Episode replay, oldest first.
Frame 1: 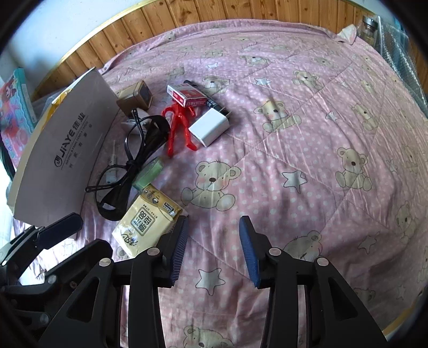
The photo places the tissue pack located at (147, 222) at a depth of 151 mm.
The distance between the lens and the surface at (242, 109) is 223 mm.
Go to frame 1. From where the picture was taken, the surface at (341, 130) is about 172 mm away.
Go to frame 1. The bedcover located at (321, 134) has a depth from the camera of 178 mm.
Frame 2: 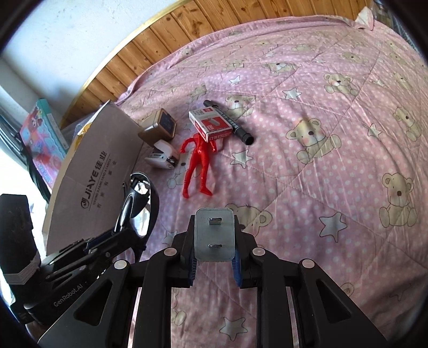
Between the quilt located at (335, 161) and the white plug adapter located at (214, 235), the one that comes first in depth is the white plug adapter.
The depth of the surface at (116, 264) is 64 mm.
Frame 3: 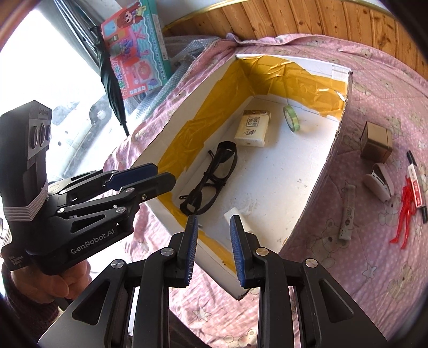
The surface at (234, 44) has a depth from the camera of 505 mm.
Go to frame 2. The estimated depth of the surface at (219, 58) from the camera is 384 mm.
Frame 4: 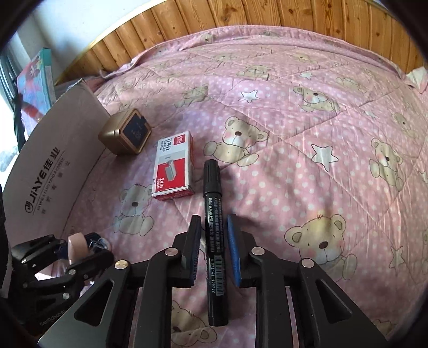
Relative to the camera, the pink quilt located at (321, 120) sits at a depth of 150 mm.
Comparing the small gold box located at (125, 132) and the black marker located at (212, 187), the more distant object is the small gold box.
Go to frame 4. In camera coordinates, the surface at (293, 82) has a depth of 198 mm.
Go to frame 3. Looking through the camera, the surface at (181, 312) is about 204 mm away.
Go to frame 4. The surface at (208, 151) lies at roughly 168 mm from the camera.
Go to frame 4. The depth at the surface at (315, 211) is 109 mm.
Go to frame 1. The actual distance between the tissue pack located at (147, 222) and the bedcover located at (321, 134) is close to 233 mm.
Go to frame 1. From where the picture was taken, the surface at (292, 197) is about 154 mm away.
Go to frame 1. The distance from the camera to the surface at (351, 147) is 159 mm.
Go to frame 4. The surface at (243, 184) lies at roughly 139 mm from the camera.
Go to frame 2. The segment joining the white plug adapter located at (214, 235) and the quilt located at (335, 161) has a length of 145 mm.
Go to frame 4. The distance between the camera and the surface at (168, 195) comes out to 142 mm.
